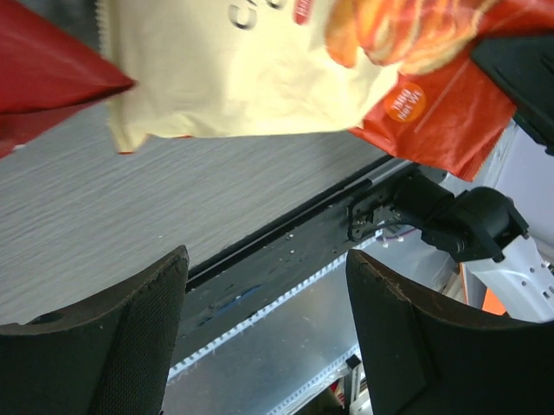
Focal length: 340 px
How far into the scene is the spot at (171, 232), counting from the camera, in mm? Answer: Around 306 mm
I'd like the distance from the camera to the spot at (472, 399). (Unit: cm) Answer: Around 6.3 cm
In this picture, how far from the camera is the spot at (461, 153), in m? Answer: Around 0.232 m
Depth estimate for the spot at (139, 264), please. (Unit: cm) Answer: Around 30.5 cm
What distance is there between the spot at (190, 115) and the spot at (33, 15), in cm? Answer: Around 7.3 cm
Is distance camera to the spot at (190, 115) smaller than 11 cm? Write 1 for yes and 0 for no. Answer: 0
